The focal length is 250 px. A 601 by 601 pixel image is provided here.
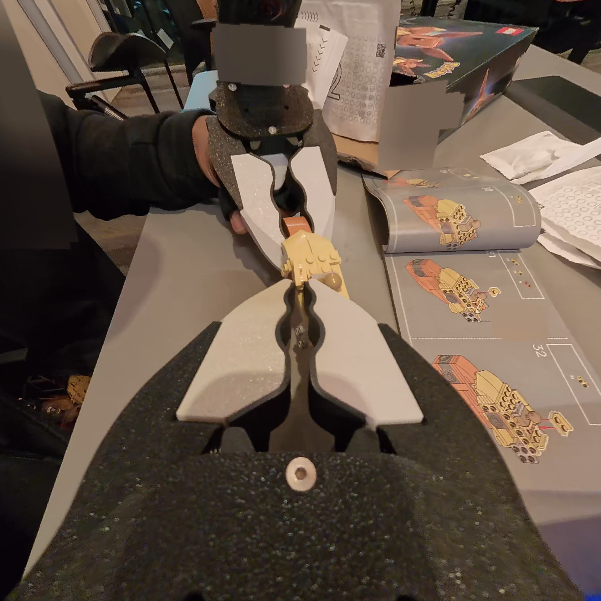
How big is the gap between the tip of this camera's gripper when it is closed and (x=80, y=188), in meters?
0.342

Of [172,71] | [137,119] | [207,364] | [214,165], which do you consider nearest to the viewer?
[207,364]

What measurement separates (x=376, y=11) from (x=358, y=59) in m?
0.042

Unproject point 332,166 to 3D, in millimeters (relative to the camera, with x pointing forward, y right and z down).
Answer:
(192, 24, -103)

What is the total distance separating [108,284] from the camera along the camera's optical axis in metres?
0.291

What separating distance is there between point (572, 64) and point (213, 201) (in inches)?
28.59

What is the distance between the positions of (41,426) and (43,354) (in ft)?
0.200

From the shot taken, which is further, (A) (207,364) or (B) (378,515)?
(A) (207,364)

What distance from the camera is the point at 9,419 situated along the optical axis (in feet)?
0.577

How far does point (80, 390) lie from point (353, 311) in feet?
0.874

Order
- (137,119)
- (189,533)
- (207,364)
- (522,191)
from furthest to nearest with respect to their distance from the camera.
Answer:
(137,119)
(522,191)
(207,364)
(189,533)

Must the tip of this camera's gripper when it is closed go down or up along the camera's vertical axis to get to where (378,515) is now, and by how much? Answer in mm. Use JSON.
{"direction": "down", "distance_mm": 48}

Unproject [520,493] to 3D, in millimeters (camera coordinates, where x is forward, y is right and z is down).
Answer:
(145, 126, 111)

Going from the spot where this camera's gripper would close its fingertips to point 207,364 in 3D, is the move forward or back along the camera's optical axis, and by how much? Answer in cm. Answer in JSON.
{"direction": "back", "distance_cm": 6.6}

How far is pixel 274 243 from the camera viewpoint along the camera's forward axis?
0.175m

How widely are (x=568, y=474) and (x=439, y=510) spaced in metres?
0.176

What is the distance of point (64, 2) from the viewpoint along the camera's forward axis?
2.280 m

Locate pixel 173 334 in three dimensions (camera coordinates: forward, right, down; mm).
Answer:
(217, -110, 29)

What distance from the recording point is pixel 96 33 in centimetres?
267.4

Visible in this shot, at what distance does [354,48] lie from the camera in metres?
0.302

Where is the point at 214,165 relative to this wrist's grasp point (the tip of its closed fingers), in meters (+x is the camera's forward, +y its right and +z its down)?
(0.032, -0.060, -0.084)

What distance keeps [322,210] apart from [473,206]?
0.142 metres

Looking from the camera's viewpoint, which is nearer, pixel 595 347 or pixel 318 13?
pixel 595 347

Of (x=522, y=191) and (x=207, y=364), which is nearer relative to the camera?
(x=207, y=364)

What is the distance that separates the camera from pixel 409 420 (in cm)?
6.4

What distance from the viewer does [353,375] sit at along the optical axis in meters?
0.075

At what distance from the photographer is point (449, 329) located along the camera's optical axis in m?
0.200
